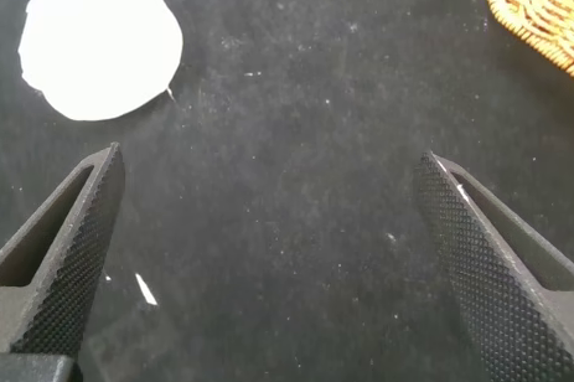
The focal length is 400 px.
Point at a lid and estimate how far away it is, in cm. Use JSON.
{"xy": [98, 40], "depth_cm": 28.8}
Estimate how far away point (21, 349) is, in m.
0.068
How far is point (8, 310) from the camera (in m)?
0.073
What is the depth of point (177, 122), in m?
0.260
